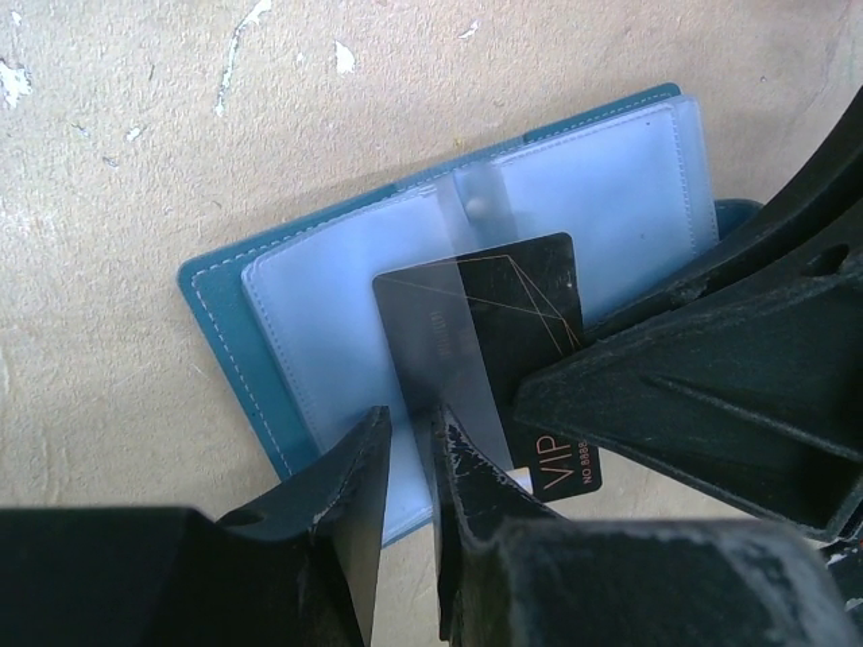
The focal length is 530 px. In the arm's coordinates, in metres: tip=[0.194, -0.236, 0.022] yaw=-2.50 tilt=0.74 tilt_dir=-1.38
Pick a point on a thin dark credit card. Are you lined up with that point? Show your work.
Thin dark credit card: pixel (480, 320)
Spot straight below the gripper: (406, 413)
Error right in the image: about 0.019 m
Error up in the image: about 0.027 m
Image right, in the arm's axes = (cos(yaw), sin(yaw)) = (cos(-2.50), sin(-2.50)) = (-0.801, -0.598)
Image up, in the arm's axes = (-sin(yaw), cos(yaw)) = (0.598, -0.801)
Move = error right * image right + error up * image up = 0.019 * (-0.801, -0.598) + 0.027 * (0.598, -0.801) = (0.001, -0.033) m
Target = tip + move = (0.194, -0.236) + (0.001, -0.033) = (0.195, -0.269) m
Distance to move = sqrt(0.001^2 + (-0.033)^2) = 0.033 m
Lined up (within 0.02 m)? 0.033 >= 0.02, so no
